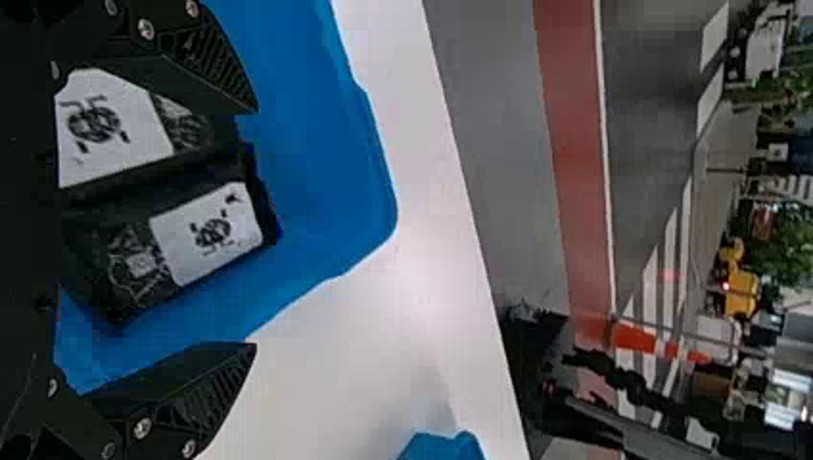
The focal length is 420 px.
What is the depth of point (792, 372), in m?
8.21
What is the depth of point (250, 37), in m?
0.32
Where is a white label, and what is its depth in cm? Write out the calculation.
Location: (208, 232)
Opposite edges: (164, 253), (253, 214)
Apparent size = sqrt((253 - 164)**2 + (253 - 214)**2) = 97 px
True size ~ 6.2 cm
Depth = focal length * true size / apparent size = 420 * 6.2 / 97 = 26.8 cm
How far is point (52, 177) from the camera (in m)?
0.09
